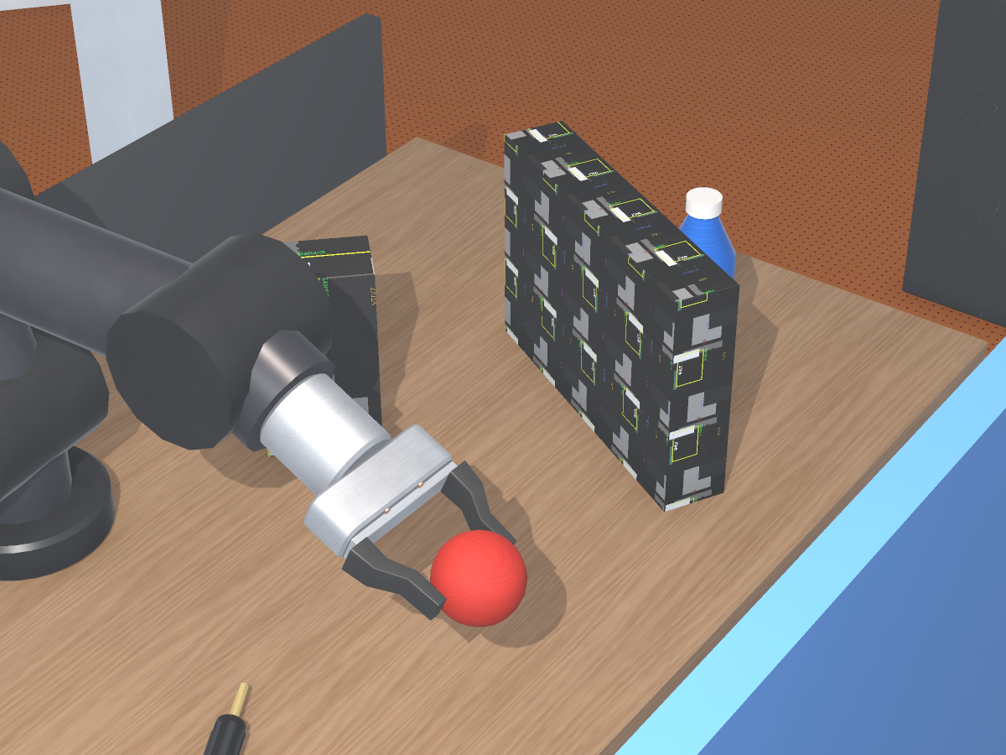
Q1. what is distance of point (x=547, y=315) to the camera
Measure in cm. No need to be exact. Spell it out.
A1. one hundred seventy-four centimetres

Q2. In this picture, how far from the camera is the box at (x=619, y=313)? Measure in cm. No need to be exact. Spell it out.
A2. one hundred sixty centimetres

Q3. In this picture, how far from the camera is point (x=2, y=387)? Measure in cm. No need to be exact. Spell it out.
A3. one hundred forty-nine centimetres

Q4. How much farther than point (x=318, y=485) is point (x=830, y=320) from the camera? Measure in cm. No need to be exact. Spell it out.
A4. forty-nine centimetres

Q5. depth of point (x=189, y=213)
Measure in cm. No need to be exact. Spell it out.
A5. one hundred ninety-six centimetres

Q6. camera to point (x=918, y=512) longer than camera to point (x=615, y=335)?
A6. no

